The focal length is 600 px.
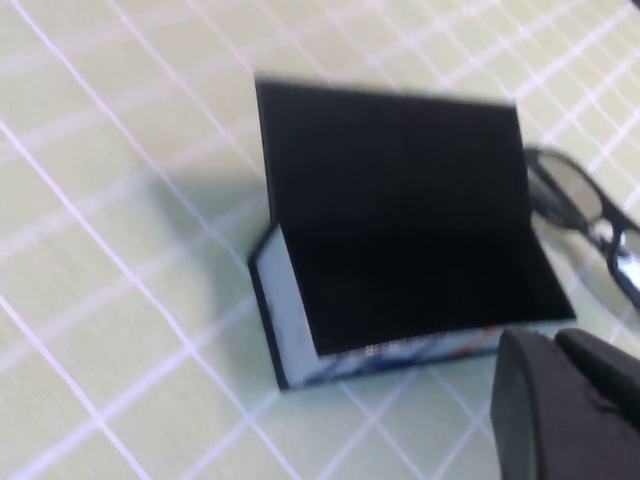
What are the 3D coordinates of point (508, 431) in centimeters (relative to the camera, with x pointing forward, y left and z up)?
(10.2, -3.2, -3.1)

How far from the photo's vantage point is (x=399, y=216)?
30.0 cm

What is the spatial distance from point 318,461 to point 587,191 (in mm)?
291

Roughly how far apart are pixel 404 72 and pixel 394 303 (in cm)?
21.7

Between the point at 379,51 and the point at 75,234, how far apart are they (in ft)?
0.863

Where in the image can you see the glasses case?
(400,199)

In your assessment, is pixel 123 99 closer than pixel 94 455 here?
No

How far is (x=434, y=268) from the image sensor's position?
302 mm

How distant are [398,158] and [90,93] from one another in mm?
162

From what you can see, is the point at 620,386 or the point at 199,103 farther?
the point at 199,103

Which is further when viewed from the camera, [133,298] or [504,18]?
[504,18]

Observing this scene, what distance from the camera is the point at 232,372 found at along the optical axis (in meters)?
0.269

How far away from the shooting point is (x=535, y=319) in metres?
0.313

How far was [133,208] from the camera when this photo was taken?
28.8cm

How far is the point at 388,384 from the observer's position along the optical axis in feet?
1.003

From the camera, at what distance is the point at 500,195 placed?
33.6 centimetres

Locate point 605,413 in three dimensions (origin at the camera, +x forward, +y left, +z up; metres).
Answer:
(0.083, -0.039, -0.023)

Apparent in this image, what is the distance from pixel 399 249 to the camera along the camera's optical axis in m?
0.296
